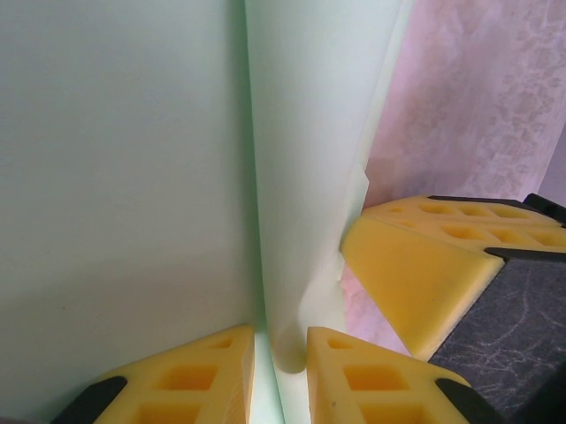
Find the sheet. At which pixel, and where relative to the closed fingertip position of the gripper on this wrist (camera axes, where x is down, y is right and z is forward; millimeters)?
(133, 177), offset (-41, -24, -36)

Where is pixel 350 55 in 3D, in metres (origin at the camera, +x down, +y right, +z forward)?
(-0.032, 0.015, 0.069)

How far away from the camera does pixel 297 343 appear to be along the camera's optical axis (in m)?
0.10

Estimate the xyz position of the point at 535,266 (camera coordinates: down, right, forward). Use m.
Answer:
(0.011, 0.054, 0.072)

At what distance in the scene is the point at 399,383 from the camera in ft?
0.22

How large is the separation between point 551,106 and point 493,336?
29.8cm

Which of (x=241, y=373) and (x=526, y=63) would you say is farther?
(x=526, y=63)

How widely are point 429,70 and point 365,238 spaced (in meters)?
0.07

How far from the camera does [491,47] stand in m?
0.15

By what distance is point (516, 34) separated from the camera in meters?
0.17

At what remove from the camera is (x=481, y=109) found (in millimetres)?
166

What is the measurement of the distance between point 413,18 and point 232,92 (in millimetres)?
68

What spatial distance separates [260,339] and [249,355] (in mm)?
13

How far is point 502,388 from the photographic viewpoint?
8.5 cm

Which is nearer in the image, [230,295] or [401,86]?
[230,295]

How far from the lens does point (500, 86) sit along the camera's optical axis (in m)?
0.18

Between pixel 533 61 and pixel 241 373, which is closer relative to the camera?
pixel 241 373

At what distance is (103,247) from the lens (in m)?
0.06
